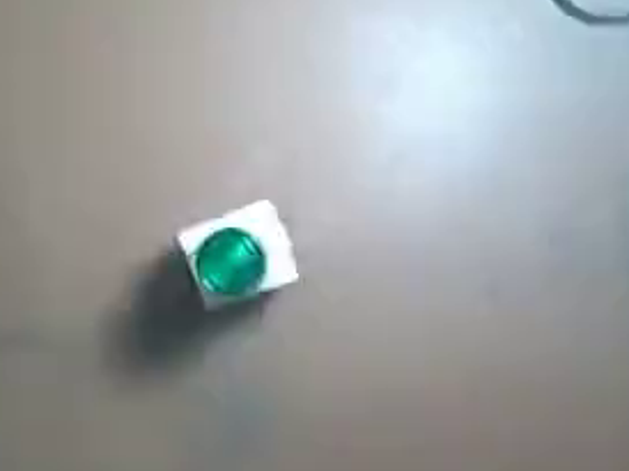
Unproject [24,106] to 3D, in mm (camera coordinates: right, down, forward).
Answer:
(-118, -52, 368)

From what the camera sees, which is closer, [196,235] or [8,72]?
[196,235]

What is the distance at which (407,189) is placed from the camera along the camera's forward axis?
1.218 feet

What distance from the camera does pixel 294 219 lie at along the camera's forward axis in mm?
371

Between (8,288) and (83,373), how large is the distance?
47 mm

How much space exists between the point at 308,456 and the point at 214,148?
0.446ft

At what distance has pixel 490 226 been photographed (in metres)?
0.372

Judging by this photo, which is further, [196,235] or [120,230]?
[120,230]

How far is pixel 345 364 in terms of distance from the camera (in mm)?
374

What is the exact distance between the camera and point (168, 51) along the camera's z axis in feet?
1.205

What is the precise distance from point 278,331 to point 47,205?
0.358ft

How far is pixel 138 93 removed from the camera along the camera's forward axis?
36.8 centimetres

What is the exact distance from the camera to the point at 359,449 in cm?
37.6

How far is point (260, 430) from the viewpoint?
37.5 centimetres

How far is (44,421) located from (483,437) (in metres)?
0.188

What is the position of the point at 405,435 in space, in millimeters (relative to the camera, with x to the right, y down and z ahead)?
(39, 86, 376)

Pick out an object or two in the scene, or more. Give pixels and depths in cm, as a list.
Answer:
- button (233, 263): 29.3 cm
